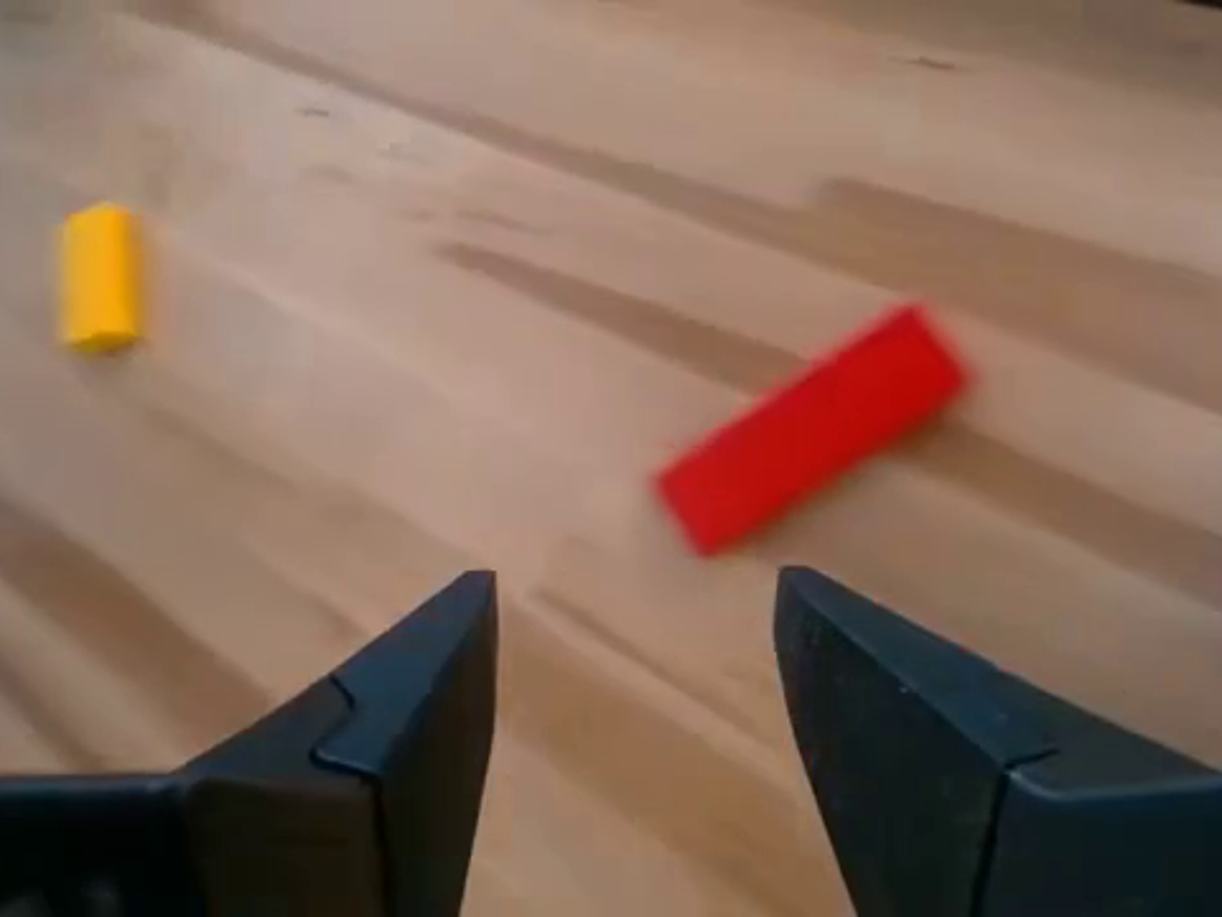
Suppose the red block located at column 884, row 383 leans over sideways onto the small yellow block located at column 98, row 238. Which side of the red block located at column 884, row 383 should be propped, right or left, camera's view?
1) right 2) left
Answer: 2
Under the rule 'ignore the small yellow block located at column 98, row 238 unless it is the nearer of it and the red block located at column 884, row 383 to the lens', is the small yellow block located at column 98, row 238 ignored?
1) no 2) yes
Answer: 2
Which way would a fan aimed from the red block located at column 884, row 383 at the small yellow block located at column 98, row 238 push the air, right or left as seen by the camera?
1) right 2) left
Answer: 2
